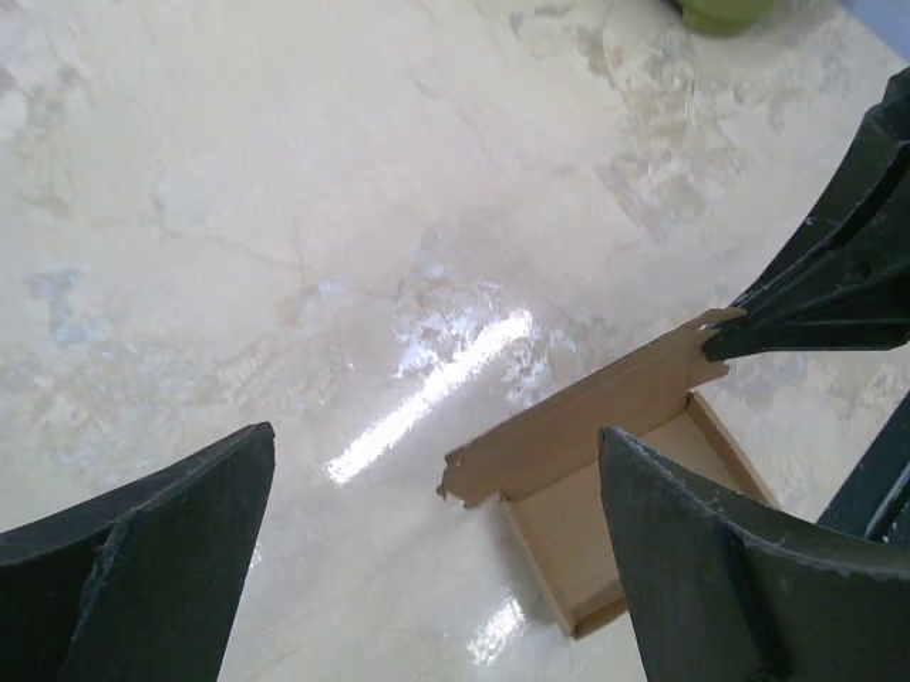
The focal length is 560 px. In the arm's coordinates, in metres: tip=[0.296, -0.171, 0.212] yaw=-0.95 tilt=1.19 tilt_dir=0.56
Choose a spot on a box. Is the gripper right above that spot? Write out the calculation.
Box: at (563, 523)
Spot straight below the gripper: (398, 496)
Error right in the image ~ 0.101 m
Error up in the image ~ -0.017 m
Image right, in the arm's axes = (cos(yaw), sin(yaw)) = (cos(-0.95), sin(-0.95)) = (0.582, -0.813)
Image up, in the arm's axes = (-sin(yaw), cos(yaw)) = (0.813, 0.582)
Move = error right * image right + error up * image up = 0.101 * (0.582, -0.813) + (-0.017) * (0.813, 0.582) = (0.045, -0.092) m
Goal = tip + move = (0.296, -0.171) + (0.045, -0.092) = (0.341, -0.263) m
Length of the move = sqrt(0.045**2 + (-0.092)**2) = 0.102 m
Lined up (within 0.02 m)? 0.102 >= 0.02, so no
